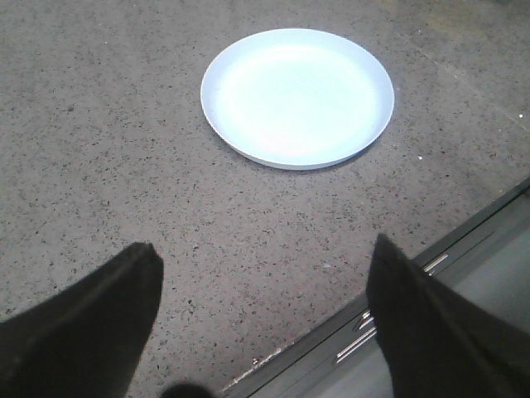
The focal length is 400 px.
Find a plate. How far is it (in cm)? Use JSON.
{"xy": [296, 99], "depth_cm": 40.2}
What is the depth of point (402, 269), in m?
0.097
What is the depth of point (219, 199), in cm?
34.2
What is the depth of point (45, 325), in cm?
7.1
